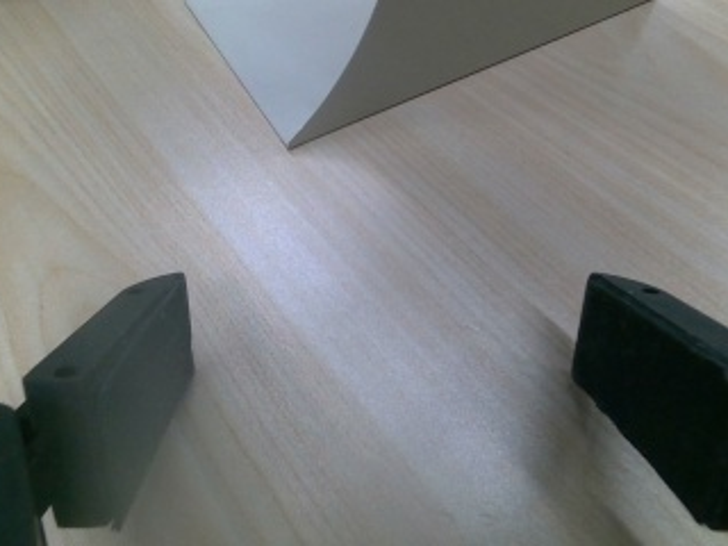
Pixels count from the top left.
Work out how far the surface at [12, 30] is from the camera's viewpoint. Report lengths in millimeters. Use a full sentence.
From where the picture was taken, the surface at [12, 30] is about 154 millimetres away.

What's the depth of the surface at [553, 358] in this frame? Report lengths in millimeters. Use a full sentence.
The surface at [553, 358] is at a depth of 107 millimetres.

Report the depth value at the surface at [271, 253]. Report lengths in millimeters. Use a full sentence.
The camera sees the surface at [271, 253] at a depth of 117 millimetres.

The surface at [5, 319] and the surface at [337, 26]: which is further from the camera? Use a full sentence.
Comparing the surface at [5, 319] with the surface at [337, 26], the object at greater depth is the surface at [337, 26].

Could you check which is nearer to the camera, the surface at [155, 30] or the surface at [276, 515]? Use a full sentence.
Between the surface at [155, 30] and the surface at [276, 515], the one more in the foreground is the surface at [276, 515].

